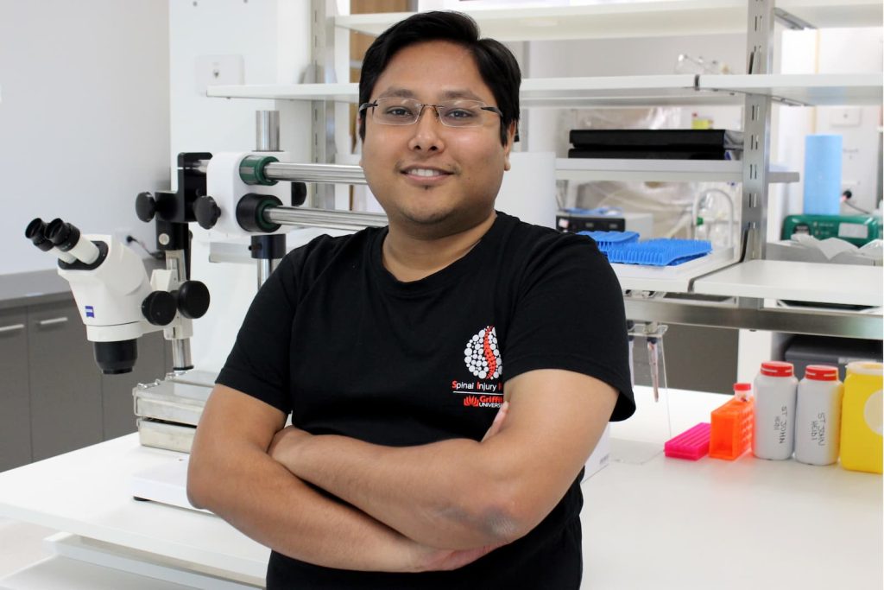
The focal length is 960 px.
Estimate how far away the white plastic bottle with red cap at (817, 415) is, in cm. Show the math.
Opposite edges: (821, 365), (815, 465)
Real size: about 19.8 cm
Size in pixels = sqrt((821 - 815)^2 + (465 - 365)^2) = 100 px
Depth = focal length * real size / size in pixels = 960 * 19.8 / 100 = 190.1 cm
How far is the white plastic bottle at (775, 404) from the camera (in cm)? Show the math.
Opposite edges: (775, 360), (775, 460)
Real size: about 19.9 cm
Size in pixels = 460 - 360 = 100 px
Depth = focal length * real size / size in pixels = 960 * 19.9 / 100 = 191.0 cm
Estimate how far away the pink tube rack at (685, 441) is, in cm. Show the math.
Opposite edges: (664, 454), (710, 430)
Real size: about 10.7 cm
Size in pixels = sqrt((710 - 664)^2 + (454 - 430)^2) = 52 px
Depth = focal length * real size / size in pixels = 960 * 10.7 / 52 = 197.5 cm
